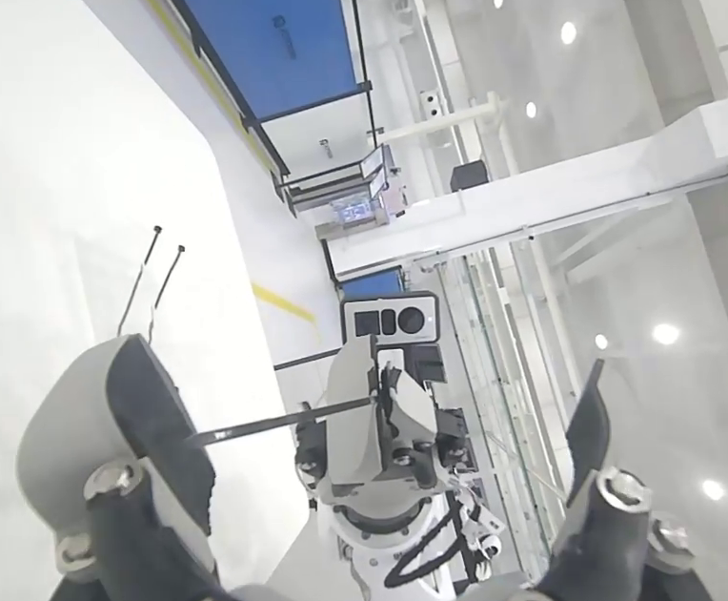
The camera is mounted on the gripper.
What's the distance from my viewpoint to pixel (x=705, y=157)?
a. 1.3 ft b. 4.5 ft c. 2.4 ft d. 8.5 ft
d
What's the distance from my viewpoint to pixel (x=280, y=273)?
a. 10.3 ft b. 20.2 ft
a
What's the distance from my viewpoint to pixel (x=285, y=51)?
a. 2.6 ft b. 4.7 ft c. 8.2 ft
c
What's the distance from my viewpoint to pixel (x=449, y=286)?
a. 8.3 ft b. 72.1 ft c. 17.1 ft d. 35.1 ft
c
